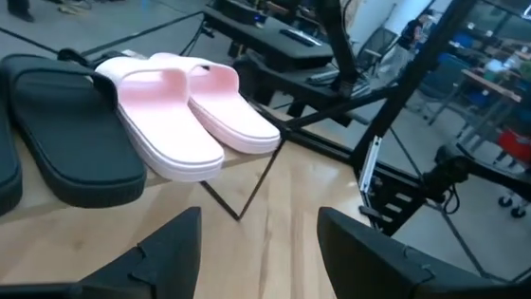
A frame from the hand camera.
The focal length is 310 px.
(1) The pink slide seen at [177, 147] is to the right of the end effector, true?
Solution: No.
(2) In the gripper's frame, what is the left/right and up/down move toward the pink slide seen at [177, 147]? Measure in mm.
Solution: Left by 68 mm, down by 28 mm.
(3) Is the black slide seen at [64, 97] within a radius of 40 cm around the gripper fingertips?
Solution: Yes.
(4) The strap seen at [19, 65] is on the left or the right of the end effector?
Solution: Left.
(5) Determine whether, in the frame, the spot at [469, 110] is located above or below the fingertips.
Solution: Above.
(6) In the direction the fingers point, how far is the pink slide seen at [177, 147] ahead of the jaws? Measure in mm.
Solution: 199 mm.
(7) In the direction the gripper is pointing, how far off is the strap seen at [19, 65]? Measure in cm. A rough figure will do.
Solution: 20 cm.
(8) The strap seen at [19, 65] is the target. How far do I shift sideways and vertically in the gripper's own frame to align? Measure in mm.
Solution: Left by 213 mm, up by 50 mm.
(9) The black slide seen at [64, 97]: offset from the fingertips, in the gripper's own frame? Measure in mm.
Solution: Left by 179 mm, up by 20 mm, forward by 207 mm.
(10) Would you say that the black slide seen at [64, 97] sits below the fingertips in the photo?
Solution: No.
